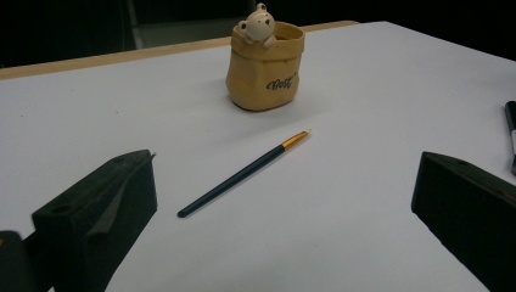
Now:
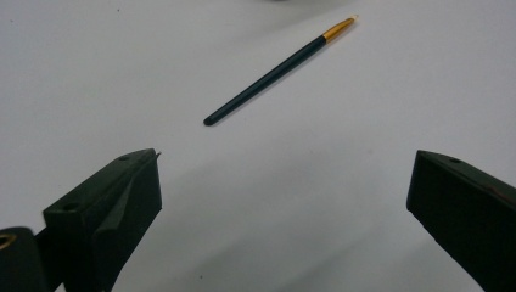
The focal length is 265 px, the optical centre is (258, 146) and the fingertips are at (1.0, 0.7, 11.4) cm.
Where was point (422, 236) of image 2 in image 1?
out of view
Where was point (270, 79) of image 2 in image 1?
[237, 178]
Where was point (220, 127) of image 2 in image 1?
[191, 219]
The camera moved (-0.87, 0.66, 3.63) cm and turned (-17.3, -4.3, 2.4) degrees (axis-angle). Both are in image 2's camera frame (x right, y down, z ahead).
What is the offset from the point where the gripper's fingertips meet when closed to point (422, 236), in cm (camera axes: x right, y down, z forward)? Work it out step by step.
Same point in image 1: out of view, so can't triangulate
Depth by eye ≈ 12.0 cm
Right of the camera = (x - centre x) * depth / focal length = (422 - 258) * 12.0 / 265 = 7.4 cm
Down from the camera = (y - centre y) * depth / focal length = (236 - 146) * 12.0 / 265 = 4.1 cm
Offset = (right, down, depth) - fingertips = (7.4, 4.1, 12.0) - (1.0, 0.7, 11.4) = (6.4, 3.4, 0.6) cm
If I closed now, would that point be between the fingertips? no
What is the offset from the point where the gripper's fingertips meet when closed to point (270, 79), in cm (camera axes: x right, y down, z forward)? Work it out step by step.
Same point in image 1: (237, 178)
Lens distortion: small
Corrected for the turn = (237, 178) rotated by (17.3, 4.3, -2.4) degrees = (257, 98)
Disparity in y = 98 - 79 = 19 px
Pixels from centre = 98 - 146 = -48 px
Depth = (focal length * move down - pixels from centre * move ahead) / disparity = (265 * 0.66 - (-48) * 3.63) / 19 = (174.9 - (-174.24)) / 19 = 349.14 / 19 = 18.4 cm
Right of the camera = (x - centre x) * depth / focal length = (270 - 258) * 18.4 / 265 = 0.8 cm
Down from the camera = (y - centre y) * depth / focal length = (79 - 146) * 18.4 / 265 = -4.7 cm
Offset = (right, down, depth) - fingertips = (0.8, -4.7, 18.4) - (1.0, 0.7, 11.4) = (-0.2, -5.4, 7.0) cm
If I closed now, would that point be between the fingertips? no
